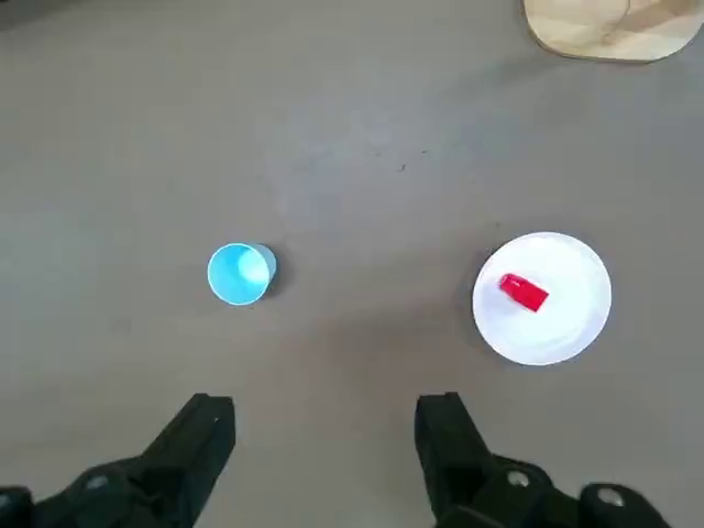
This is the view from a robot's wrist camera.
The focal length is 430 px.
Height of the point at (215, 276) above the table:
0.052 m
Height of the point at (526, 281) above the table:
0.016 m
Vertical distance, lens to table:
0.584 m
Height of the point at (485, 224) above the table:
0.000 m
